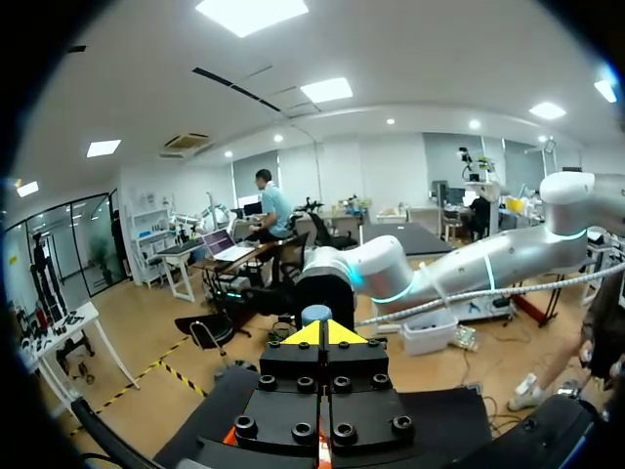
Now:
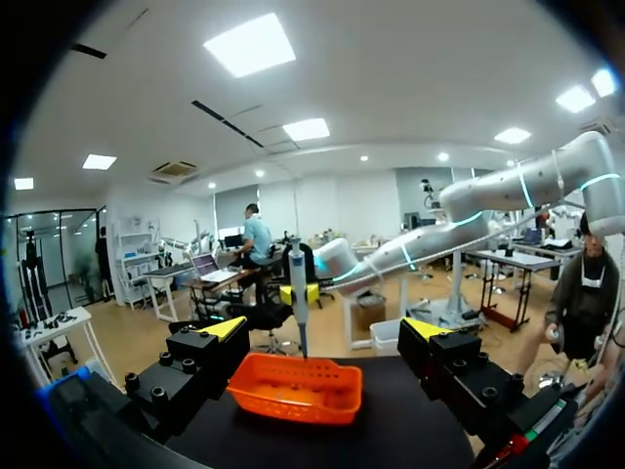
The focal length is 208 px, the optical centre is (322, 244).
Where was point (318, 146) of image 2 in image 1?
[341, 107]
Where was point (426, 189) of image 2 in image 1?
[464, 158]
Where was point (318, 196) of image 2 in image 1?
[342, 161]
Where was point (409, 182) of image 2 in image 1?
[437, 147]
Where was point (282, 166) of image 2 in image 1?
[302, 130]
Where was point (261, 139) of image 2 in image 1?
[277, 102]
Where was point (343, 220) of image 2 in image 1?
[368, 186]
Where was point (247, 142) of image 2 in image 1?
[262, 106]
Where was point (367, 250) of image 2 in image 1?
[395, 220]
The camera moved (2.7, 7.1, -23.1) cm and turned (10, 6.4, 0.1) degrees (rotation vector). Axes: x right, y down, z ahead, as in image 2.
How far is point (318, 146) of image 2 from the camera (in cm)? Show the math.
Match in image 1: (341, 107)
Lens distortion: too large to triangulate
Estimated depth ≈ 345.3 cm
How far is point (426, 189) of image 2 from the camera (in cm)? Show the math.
Match in image 1: (464, 158)
Lens distortion: too large to triangulate
Estimated depth ≈ 189.0 cm
